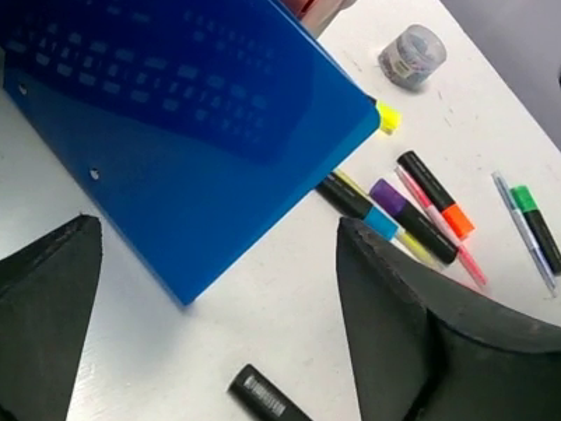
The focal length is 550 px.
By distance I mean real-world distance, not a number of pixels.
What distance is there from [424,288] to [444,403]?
0.080 feet

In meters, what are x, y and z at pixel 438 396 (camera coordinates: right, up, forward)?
(0.021, -0.025, 0.078)

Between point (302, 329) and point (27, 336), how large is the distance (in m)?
0.361

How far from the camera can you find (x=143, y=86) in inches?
12.30

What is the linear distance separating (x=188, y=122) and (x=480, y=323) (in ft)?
0.810

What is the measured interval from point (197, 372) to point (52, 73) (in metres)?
0.231

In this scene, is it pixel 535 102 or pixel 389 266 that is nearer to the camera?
pixel 389 266

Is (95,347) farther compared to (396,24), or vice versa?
(396,24)

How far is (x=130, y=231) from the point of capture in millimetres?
396

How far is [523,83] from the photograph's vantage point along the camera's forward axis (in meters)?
0.848

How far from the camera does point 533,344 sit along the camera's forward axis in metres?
0.067

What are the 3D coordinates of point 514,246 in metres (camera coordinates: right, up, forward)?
(0.257, -0.039, 0.631)

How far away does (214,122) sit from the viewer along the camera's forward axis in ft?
0.955

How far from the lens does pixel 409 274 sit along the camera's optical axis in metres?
0.103

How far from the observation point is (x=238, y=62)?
262 millimetres

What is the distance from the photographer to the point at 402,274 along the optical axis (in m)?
0.103

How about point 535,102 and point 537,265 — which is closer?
point 537,265

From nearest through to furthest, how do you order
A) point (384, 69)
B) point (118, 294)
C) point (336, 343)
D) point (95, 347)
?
1. point (95, 347)
2. point (118, 294)
3. point (336, 343)
4. point (384, 69)

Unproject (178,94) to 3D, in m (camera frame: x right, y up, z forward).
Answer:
(-0.057, 0.064, 0.298)

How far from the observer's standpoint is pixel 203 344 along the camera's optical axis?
0.398m

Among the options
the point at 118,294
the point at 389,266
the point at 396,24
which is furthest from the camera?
the point at 396,24

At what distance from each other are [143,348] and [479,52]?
68.2 cm

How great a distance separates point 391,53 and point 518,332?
63.1cm
